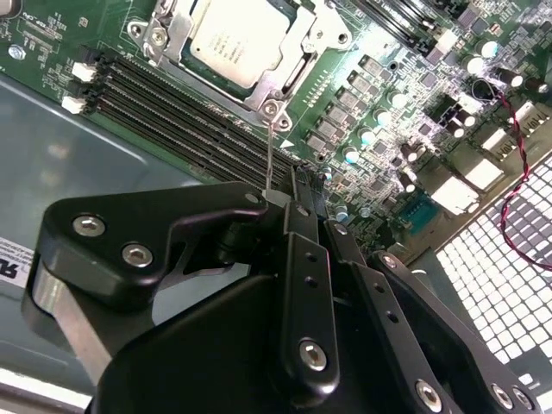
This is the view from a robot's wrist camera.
how far away is the spot at pixel (110, 39) from the camera in this shot
Give it in cm. Leave out the unit.
Answer: 18.3
How far from the cpu cover at (297, 54) is the spot at pixel (155, 47)? Give it in cm. Leave out the unit.
Answer: 7.5
Let me check the distance from the spot at pixel (417, 17) to the spot at pixel (110, 39). Give it in cm. Leave out the unit.
Answer: 16.1
What is the depth value of the cpu cover at (297, 54)? Give it in cm. Leave out the unit.
Answer: 17.9
Need to know the nearer one: the spot at pixel (316, 132) or the spot at pixel (155, 47).
Answer: spot at pixel (155, 47)
In this picture, how far from the camera is the spot at pixel (338, 198)? Give it in cm. Leave out the unit.
Answer: 23.2
Please tell me the depth of the spot at pixel (417, 17) as seen from the camera. Give it in cm. Leave out the unit.
Answer: 17.0
